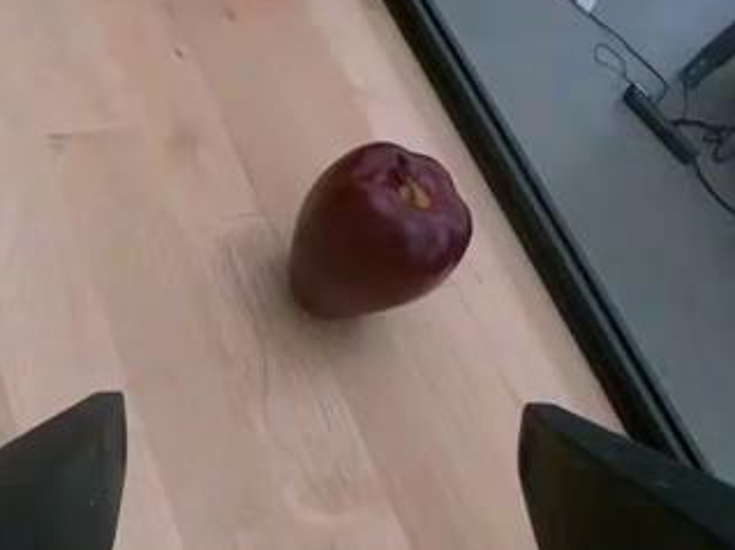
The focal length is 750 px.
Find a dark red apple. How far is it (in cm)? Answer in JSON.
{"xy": [382, 236], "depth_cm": 29.9}
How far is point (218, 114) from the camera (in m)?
0.394
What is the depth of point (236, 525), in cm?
29.1
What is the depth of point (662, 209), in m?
2.068
